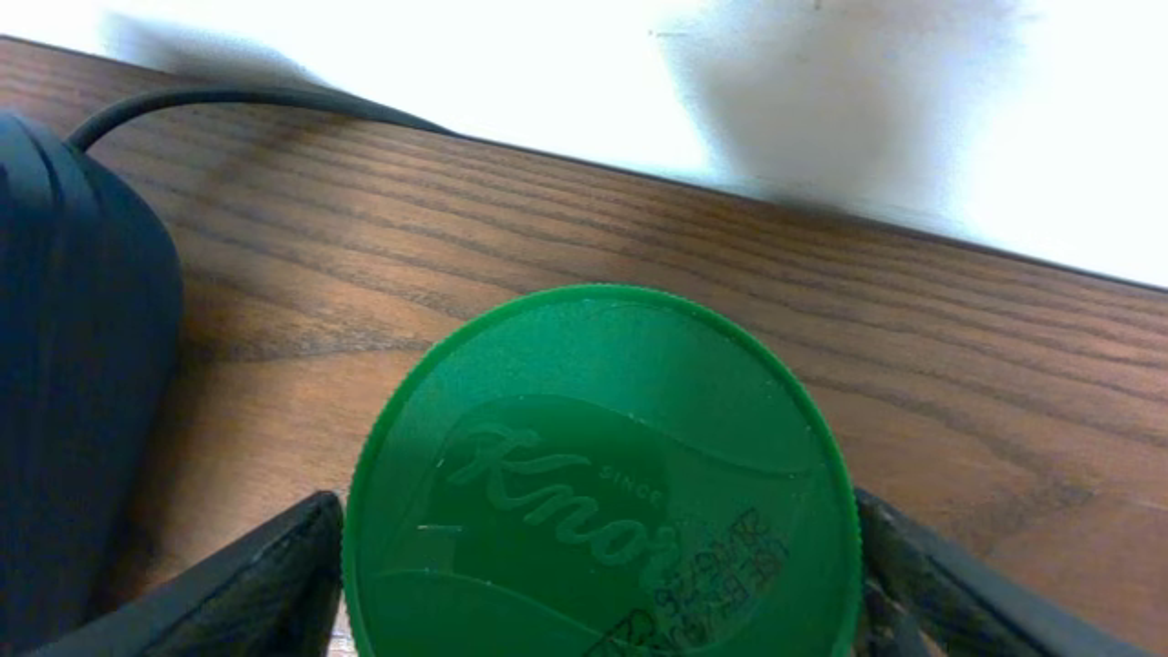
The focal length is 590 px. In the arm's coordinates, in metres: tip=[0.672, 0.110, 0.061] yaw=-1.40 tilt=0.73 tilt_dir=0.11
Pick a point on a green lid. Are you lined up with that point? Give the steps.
Green lid: pixel (603, 455)
Spot straight below the gripper: (577, 543)
Error right in the picture ≈ 0.003 m
Error up in the picture ≈ 0.012 m
Picture right, in the arm's axes = (cos(yaw), sin(yaw)) = (cos(-1.40), sin(-1.40)) = (0.170, -0.985)
Picture up, in the arm's axes = (-sin(yaw), cos(yaw)) = (0.985, 0.170)
Move = error right × picture right + error up × picture up = 0.003 × (0.170, -0.985) + 0.012 × (0.985, 0.170) = (0.012, -0.001) m
New position = tip + move = (0.672, 0.110) + (0.012, -0.001) = (0.684, 0.109) m
Distance to move = √(0.012² + (-0.001)²) = 0.012 m
Lined up (within 0.02 m)? 0.012 < 0.02, so yes
